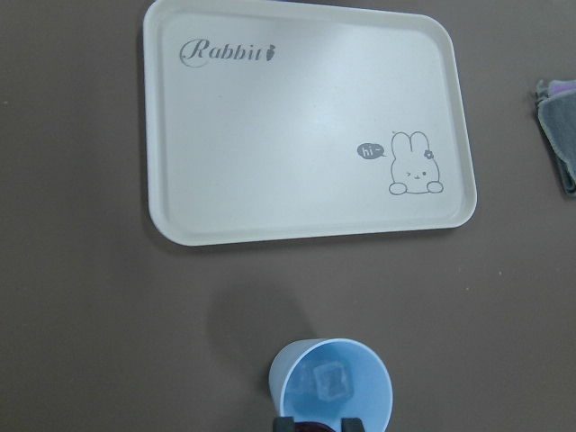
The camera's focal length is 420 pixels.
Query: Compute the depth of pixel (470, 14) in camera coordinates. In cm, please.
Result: I'd say 46.6 cm.
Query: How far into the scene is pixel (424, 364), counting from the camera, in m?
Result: The camera is 0.378 m from pixel (424, 364).
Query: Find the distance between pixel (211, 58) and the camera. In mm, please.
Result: About 374 mm from the camera.
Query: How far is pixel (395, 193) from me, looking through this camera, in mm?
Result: Pixel (395, 193) sits about 400 mm away.
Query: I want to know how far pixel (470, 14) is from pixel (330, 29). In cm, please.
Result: My estimate is 17.5 cm.
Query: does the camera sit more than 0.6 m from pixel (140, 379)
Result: nope
